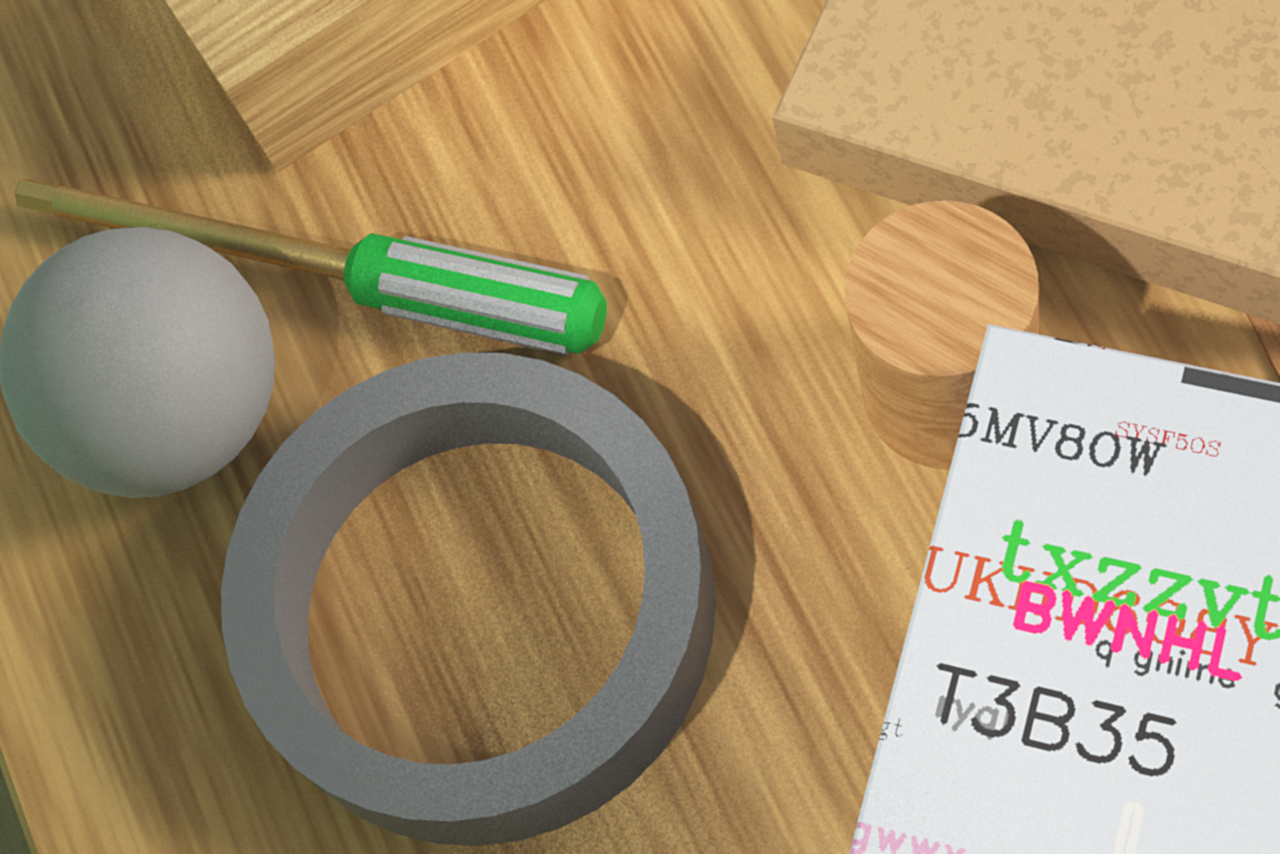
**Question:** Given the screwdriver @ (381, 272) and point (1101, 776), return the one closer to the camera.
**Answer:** Point (1101, 776).

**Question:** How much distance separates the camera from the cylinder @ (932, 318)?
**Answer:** 0.45 meters.

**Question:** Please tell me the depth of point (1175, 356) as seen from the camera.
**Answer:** 0.49 meters.

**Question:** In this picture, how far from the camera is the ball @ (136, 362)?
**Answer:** 0.47 meters.

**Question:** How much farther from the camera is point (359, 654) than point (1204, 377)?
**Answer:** 0.08 meters.

